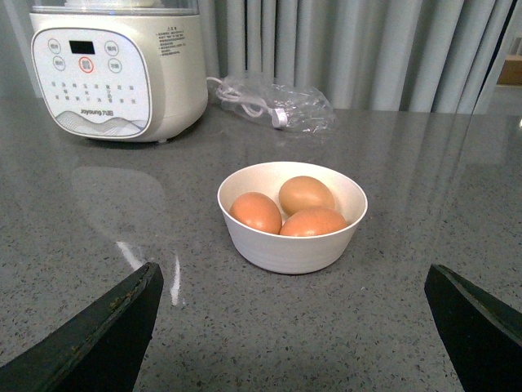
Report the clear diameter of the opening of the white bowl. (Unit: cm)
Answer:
11.1
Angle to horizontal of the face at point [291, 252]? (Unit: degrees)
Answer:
75
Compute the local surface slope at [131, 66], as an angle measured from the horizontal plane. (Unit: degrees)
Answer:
90
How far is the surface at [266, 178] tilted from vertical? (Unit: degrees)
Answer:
22
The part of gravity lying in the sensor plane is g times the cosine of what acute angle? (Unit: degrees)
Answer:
30
